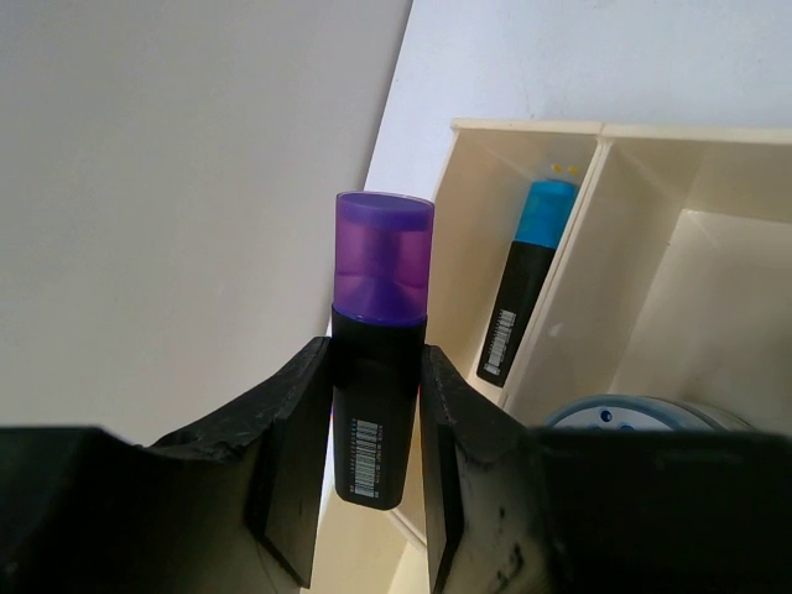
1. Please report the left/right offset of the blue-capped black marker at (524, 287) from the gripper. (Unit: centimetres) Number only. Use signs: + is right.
+6.8
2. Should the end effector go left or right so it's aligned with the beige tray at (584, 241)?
right
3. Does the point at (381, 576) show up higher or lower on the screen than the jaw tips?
lower
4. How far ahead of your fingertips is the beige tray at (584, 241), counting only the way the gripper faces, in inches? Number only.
1.7
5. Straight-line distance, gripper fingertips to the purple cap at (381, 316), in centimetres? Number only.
2.7
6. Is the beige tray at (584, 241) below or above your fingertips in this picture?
above
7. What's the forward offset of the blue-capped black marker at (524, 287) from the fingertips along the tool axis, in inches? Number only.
3.0
